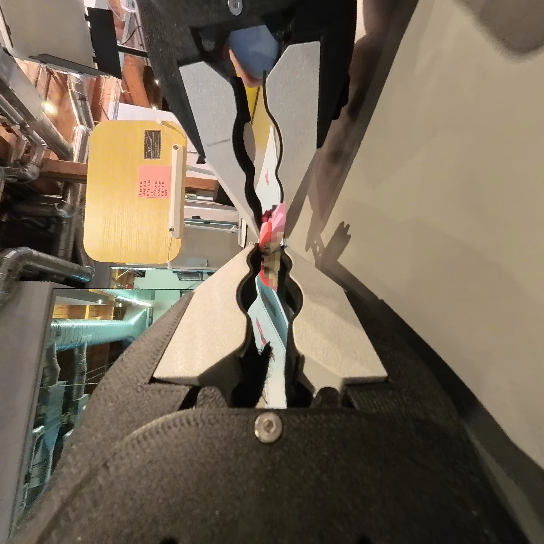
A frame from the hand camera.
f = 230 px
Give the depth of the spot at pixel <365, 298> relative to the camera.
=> About 0.112 m
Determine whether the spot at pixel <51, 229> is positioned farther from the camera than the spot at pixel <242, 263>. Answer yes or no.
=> Yes
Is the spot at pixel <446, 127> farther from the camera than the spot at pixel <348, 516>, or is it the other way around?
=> The spot at pixel <446, 127>
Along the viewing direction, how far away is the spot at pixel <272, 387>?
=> About 0.229 m
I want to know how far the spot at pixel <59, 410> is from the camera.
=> About 3.020 m
